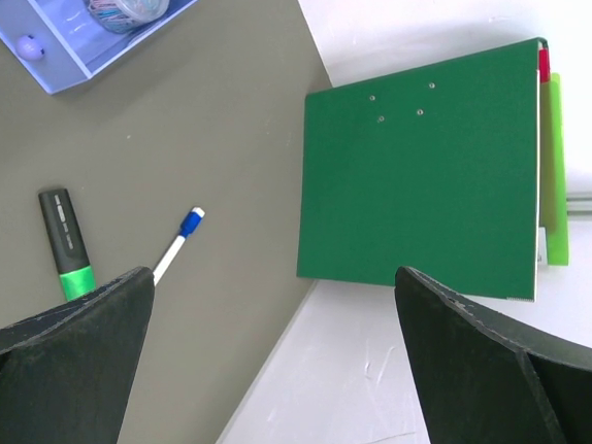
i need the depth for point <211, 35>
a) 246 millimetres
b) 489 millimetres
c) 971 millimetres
b)
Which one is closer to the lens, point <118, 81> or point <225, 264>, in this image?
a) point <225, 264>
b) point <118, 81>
b)
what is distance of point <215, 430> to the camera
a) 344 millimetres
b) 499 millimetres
b)
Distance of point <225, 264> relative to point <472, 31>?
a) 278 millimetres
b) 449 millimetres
b)
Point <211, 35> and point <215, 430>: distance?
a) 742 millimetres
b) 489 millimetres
b)
